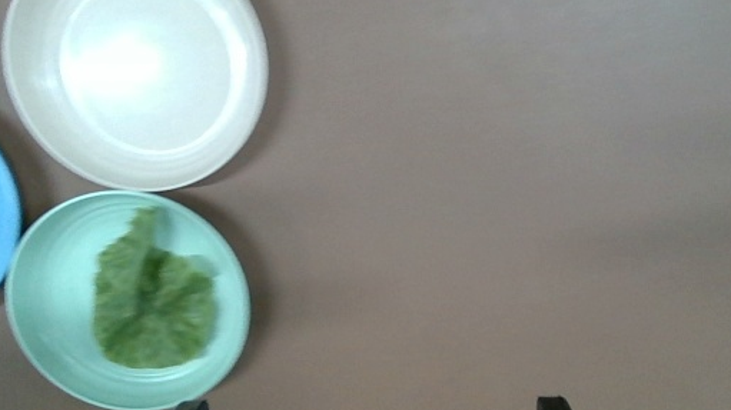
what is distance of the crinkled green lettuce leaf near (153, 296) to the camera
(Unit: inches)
~18.5 in

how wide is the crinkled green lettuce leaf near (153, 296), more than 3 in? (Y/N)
Y

